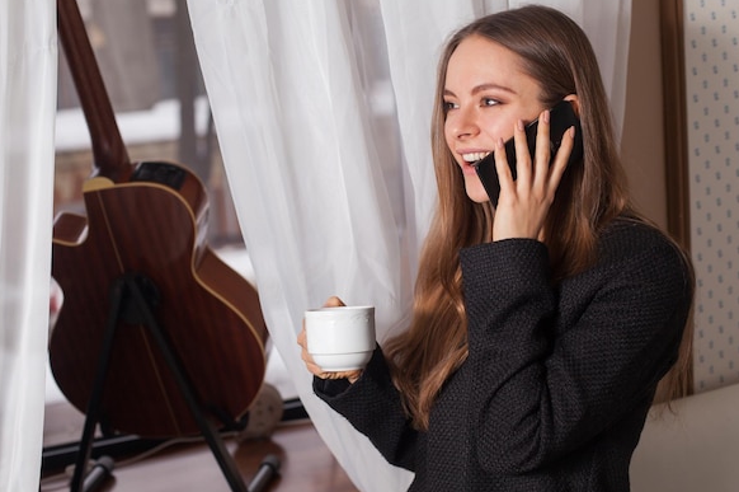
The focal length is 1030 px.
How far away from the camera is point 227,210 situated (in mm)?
3367

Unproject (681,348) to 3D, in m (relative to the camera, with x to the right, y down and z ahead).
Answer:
(0.40, 0.13, 1.31)

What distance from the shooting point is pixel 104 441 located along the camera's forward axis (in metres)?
2.50

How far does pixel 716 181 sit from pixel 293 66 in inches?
34.6

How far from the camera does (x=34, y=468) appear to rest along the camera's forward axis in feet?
4.23

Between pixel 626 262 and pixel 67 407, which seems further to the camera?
pixel 67 407

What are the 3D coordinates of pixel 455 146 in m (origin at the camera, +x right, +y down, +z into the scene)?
(0.11, -0.13, 1.31)

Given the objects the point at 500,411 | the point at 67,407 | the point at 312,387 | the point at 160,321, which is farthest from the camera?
the point at 67,407

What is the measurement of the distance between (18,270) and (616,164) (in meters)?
0.76

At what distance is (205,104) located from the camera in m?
3.14

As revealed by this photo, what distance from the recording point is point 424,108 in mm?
1534

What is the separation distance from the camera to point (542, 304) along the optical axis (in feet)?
3.80

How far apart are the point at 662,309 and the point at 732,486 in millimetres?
794

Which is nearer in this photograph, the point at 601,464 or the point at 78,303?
the point at 601,464

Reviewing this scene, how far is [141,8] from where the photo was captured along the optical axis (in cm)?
301

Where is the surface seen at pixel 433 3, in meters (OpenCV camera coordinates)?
(0.09, -0.36, 1.53)

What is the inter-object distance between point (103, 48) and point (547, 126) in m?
2.08

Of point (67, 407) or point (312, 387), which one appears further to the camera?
point (67, 407)

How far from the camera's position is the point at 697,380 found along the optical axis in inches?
76.6

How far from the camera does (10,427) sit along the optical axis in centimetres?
130

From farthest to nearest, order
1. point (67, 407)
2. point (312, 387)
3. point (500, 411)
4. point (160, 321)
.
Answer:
point (67, 407) > point (160, 321) > point (312, 387) > point (500, 411)

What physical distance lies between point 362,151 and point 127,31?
174 centimetres

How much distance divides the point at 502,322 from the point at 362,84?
1.77 feet
